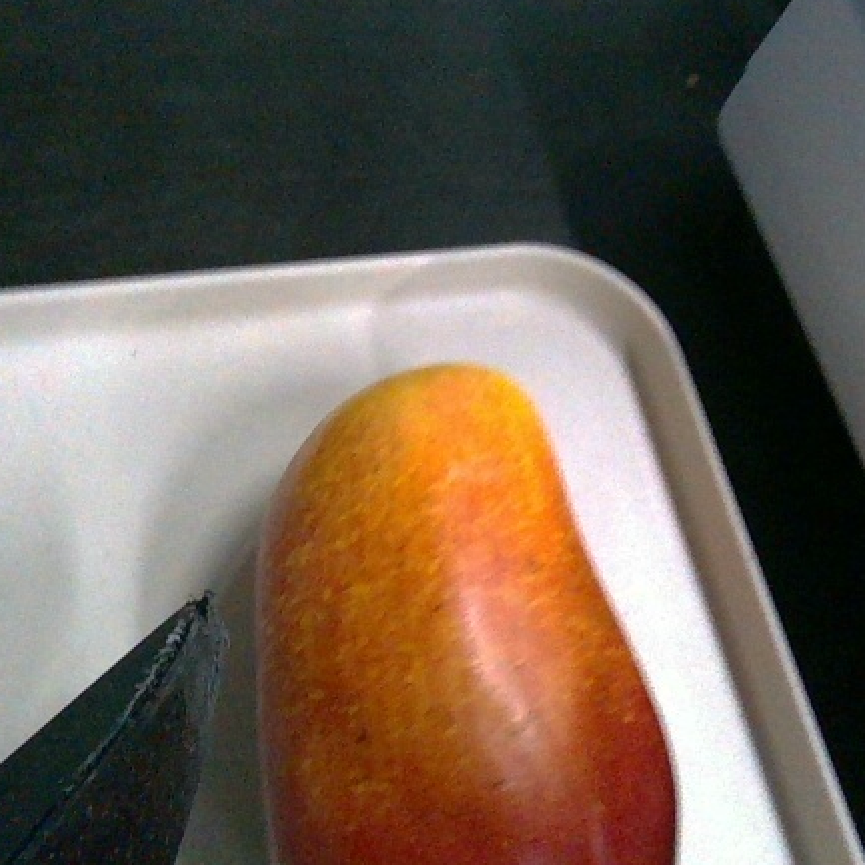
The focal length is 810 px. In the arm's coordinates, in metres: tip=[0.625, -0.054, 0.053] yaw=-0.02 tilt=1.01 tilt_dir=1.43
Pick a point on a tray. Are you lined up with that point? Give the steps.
Tray: at (47, 463)
Going straight down, the gripper lands at: (520, 643)
Offset right in the picture ≈ -0.087 m
Offset up in the picture ≈ 0.048 m
Picture right, in the arm's axes = (cos(yaw), sin(yaw)) = (cos(-0.02), sin(-0.02)) = (1.000, -0.020)
Picture up, in the arm's axes = (-sin(yaw), cos(yaw)) = (0.020, 1.000)
Move = offset right × picture right + offset up × picture up = -0.087 × (1.000, -0.020) + 0.048 × (0.020, 1.000) = (-0.086, 0.050) m
Goal = tip + move = (0.625, -0.054) + (-0.086, 0.050) = (0.539, -0.004) m
Distance to move = √((-0.086)² + 0.050²) = 0.099 m
Lined up (within 0.02 m)? 0.099 ≥ 0.02, so no
